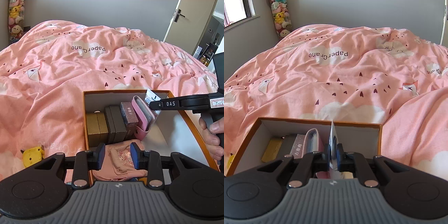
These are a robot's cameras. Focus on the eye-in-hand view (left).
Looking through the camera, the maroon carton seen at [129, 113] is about two hundred fifty-nine millimetres away.
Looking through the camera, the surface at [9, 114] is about two hundred thirty-nine millimetres away.
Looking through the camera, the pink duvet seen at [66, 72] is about four hundred four millimetres away.
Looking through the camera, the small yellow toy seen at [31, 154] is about two hundred twenty-two millimetres away.
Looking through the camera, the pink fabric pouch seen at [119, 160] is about two hundred thirty-six millimetres away.
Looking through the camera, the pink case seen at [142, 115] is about two hundred fifty millimetres away.
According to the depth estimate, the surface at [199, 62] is nine hundred seven millimetres from the camera.
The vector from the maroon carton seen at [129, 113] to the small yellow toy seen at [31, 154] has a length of two hundred twenty-three millimetres.
